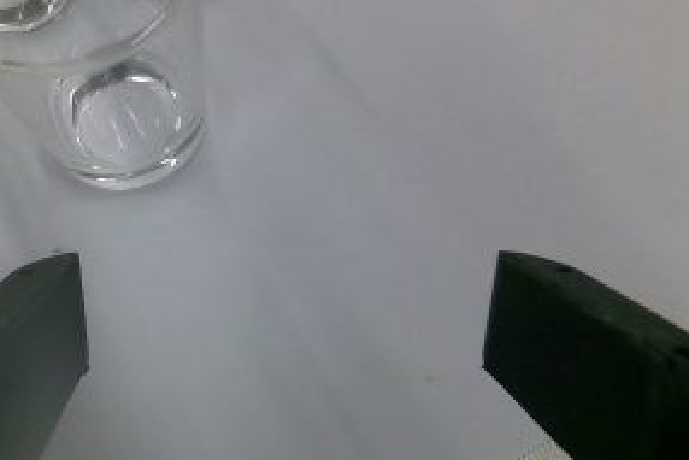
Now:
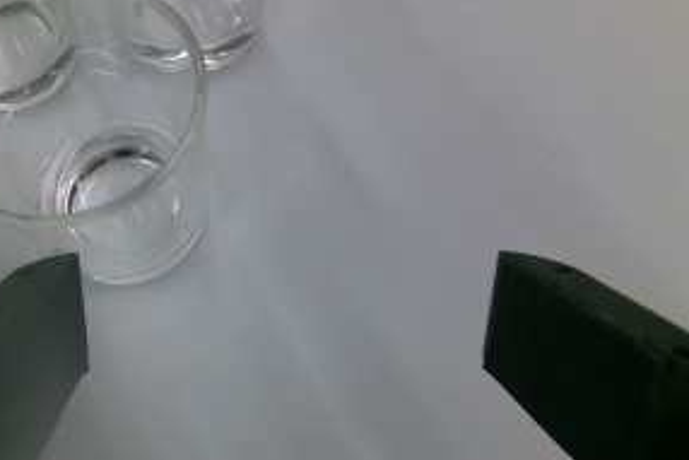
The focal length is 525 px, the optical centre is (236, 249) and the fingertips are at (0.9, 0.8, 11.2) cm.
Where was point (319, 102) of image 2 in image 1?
[313, 14]
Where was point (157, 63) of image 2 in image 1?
out of view
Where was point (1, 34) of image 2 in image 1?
out of view
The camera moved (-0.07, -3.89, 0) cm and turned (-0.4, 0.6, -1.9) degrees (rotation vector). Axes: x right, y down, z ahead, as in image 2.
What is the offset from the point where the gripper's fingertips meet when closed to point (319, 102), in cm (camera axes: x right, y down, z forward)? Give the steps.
Match in image 1: (313, 14)
Lens distortion: small
With the camera's turn undone = (313, 14) rotated by (0.4, -0.6, 1.9) degrees = (315, 13)
Disparity in y = 13 - 102 = -89 px
Pixels from centre = 13 - 249 = -236 px
Depth = (focal length * move down - pixels from centre * move ahead) / disparity = (525 * (-3.89) - (-236) * 0) / (-89) = (-2042.25 - 0) / (-89) = -2042.25 / (-89) = 22.9 cm
Right of the camera = (x - centre x) * depth / focal length = (319 - 236) * 22.9 / 525 = 3.6 cm
Down from the camera = (y - centre y) * depth / focal length = (102 - 249) * 22.9 / 525 = -6.4 cm
From the fingertips = (right, down, depth) - fingertips = (3.6, -6.4, 22.9) - (0.9, 0.8, 11.2) = (2.7, -7.2, 11.7) cm
Would the fingertips close on that exact spot? no
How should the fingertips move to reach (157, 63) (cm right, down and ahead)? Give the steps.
Match in image 1: out of view, so can't triangulate
Depth: about 22.9 cm
Right of the camera = (x - centre x) * depth / focal length = (157 - 236) * 22.9 / 525 = -3.4 cm
Down from the camera = (y - centre y) * depth / focal length = (63 - 249) * 22.9 / 525 = -8.1 cm
From the fingertips = (right, down, depth) - fingertips = (-3.4, -8.1, 22.9) - (0.9, 0.8, 11.2) = (-4.3, -8.9, 11.7) cm
Would the fingertips close on that exact spot? no
